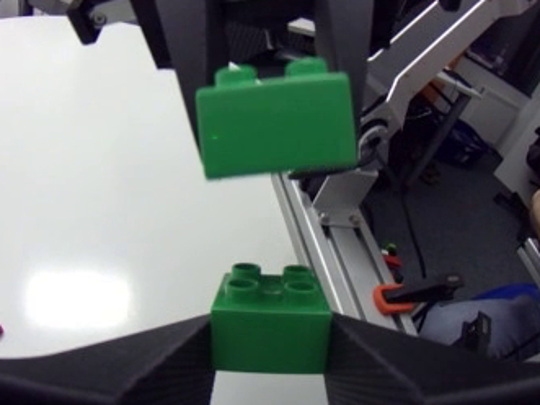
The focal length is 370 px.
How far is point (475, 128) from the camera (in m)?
2.746
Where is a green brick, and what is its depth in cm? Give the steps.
Location: (271, 312)
Opposite edges: (211, 317), (330, 321)
Span in pixels = √((330 − 211)² + (321 − 317)²) = 119 px
Real span ≈ 3.1 cm
Distance from the camera = focal length × real span / span in pixels = 370 × 3.1 / 119 = 9.6 cm
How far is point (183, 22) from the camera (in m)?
0.089
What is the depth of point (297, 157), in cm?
7.1
